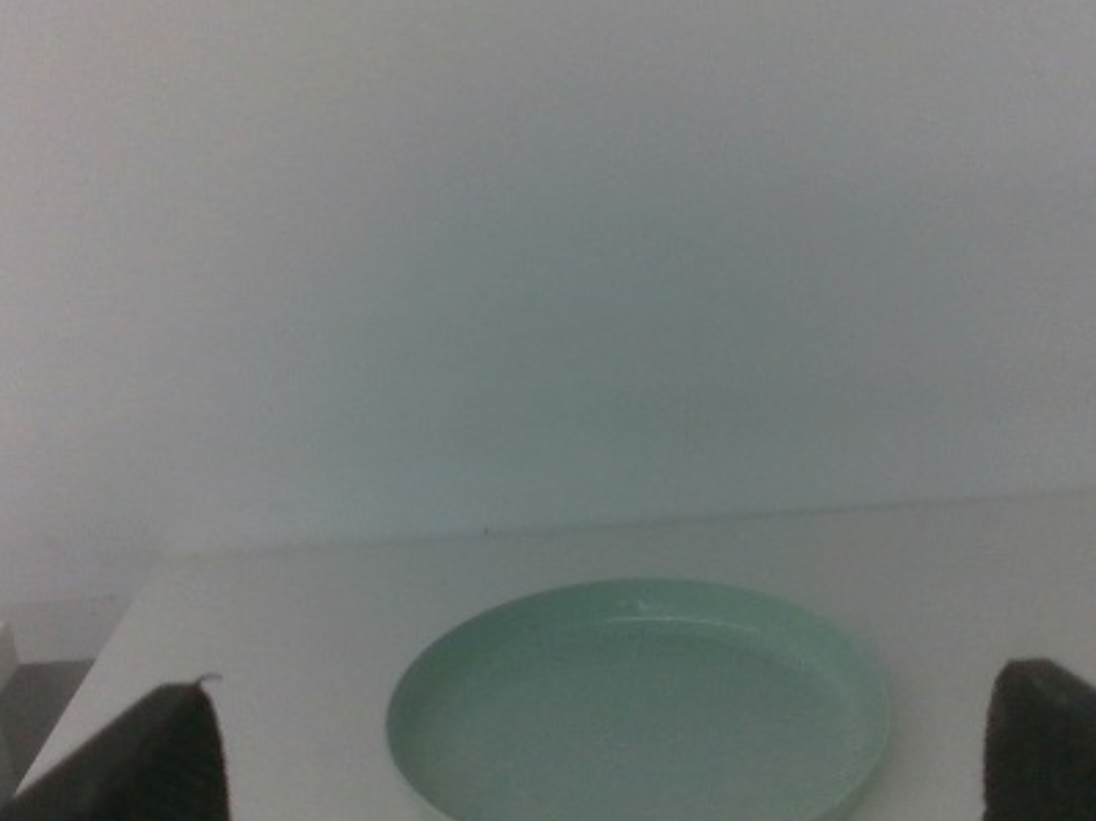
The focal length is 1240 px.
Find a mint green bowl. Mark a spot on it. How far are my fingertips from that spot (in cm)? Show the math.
Where the fingertips would meet: pixel (619, 749), depth ~ 11.9 cm
Mint green bowl: pixel (645, 734), depth ~ 46.7 cm
Forward = object depth - fingertip depth = 46.7 - 11.9 = 34.8 cm
Right of the fingertips ~ 2.1 cm
Down from the fingertips ~ 7.8 cm
Distance = sqrt(forward**2 + right**2 + down**2) = sqrt(34.8**2 + 2.1**2 + 7.8**2) = 35.7 cm
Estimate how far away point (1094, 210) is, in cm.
60.1
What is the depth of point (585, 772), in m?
0.447
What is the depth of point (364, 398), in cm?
62.3
